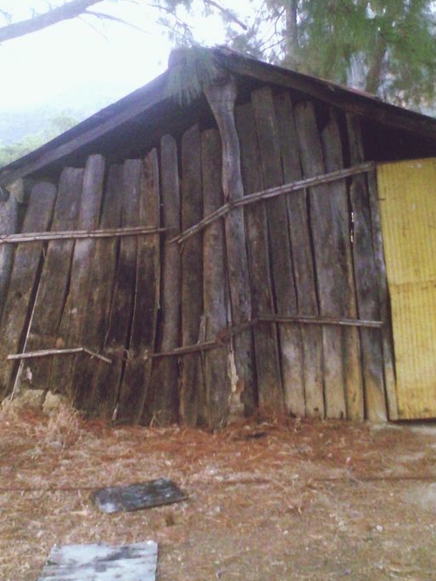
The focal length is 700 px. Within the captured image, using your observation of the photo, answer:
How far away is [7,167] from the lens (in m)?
6.77

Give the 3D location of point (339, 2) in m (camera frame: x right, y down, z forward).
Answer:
(0.92, -2.18, 5.11)

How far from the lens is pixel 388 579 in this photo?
3.40 metres

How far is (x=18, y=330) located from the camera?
670 centimetres

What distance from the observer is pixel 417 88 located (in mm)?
9367

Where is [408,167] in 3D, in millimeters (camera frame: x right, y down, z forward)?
(1673, -1092, 6146)

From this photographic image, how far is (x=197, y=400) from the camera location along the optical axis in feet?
20.9

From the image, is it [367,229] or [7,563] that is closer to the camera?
[7,563]

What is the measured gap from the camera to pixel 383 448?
5.49m

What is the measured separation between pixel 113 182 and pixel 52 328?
1570mm

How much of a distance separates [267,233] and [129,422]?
2.13m

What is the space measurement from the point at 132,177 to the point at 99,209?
0.46 m

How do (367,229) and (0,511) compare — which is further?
(367,229)

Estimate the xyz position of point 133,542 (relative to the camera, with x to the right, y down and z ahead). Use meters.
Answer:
(-0.46, 1.33, 3.87)

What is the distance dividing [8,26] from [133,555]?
3.40m

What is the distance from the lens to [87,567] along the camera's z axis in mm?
3556

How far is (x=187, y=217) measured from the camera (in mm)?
6613

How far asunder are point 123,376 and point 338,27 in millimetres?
3605

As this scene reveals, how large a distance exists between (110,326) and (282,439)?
1.96 metres

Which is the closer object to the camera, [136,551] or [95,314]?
[136,551]

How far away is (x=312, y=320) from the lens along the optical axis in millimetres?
6178
